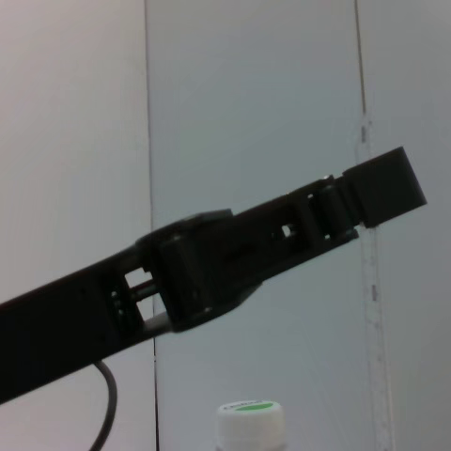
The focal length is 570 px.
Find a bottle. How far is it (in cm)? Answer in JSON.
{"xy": [247, 424], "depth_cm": 25.6}
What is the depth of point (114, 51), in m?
0.84
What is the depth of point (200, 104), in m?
0.76
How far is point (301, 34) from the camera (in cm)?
62.5
